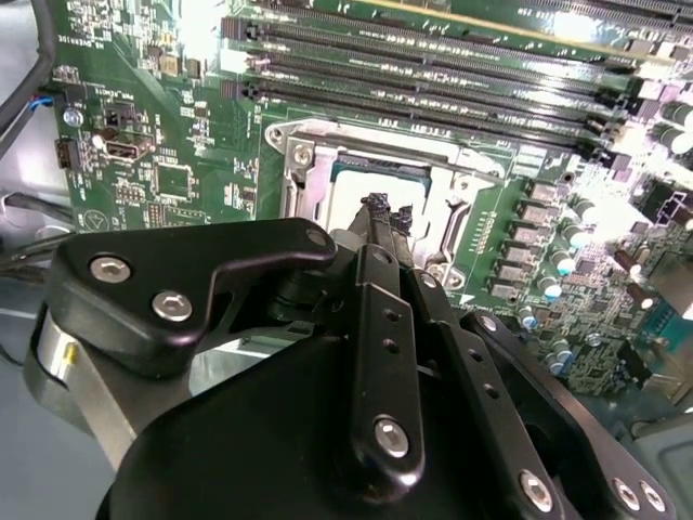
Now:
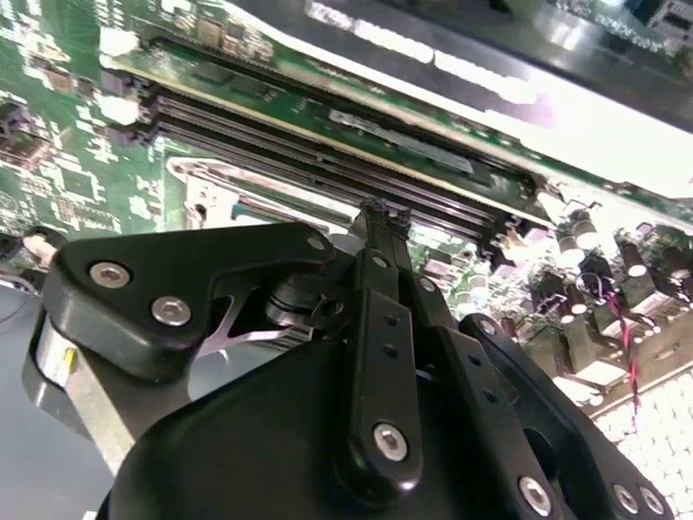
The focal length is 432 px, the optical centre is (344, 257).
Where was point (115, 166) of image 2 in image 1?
[212, 151]
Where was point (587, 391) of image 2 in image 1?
out of view
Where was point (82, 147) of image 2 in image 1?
[182, 137]
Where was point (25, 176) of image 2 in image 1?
[121, 184]
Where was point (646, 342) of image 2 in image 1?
out of view
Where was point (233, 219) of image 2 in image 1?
[332, 181]
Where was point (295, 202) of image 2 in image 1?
[393, 150]
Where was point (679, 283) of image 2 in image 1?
out of view
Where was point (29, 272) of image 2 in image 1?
hidden
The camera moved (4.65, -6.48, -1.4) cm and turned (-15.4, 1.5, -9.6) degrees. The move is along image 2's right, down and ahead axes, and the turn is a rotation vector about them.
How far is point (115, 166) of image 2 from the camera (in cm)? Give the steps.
Match in image 1: (212, 151)
Lens distortion: small
Corrected for the turn = (212, 151) rotated by (15.4, -1.5, 9.6) degrees = (215, -11)
Disparity in y = -11 - 166 = -177 px
Pixels from centre = -11 - 257 = -268 px
Depth = (focal length * move down - pixels from centre * move ahead) / disparity = (432 * (-6.48) - (-268) * (-1.4)) / (-177) = (-2799.36 - 375.2) / (-177) = -3174.56 / (-177) = 17.9 cm
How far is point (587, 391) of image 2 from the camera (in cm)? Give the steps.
Match in image 1: out of view, so can't triangulate
Estimated depth ≈ 19.4 cm
